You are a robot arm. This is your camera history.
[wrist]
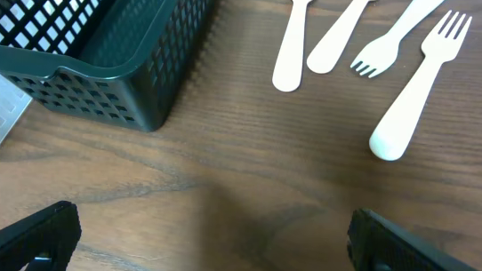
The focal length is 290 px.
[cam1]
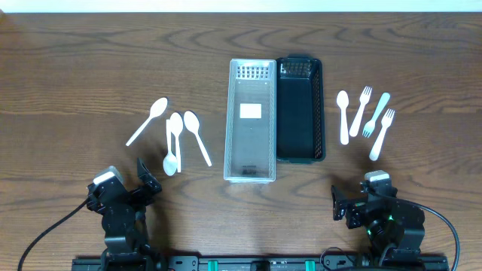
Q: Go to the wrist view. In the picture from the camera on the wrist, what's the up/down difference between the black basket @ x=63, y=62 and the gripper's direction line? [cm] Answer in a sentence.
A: In the end effector frame, the vertical misalignment between the approach axis and the black basket @ x=63, y=62 is 3.9 centimeters up.
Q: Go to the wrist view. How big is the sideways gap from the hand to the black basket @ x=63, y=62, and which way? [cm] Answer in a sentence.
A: The left-right offset of the black basket @ x=63, y=62 with respect to the end effector is 7.3 centimeters left.
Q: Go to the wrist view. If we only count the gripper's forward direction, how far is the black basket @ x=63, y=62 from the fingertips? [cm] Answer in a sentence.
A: The axial distance from the jaws to the black basket @ x=63, y=62 is 6.9 centimeters.
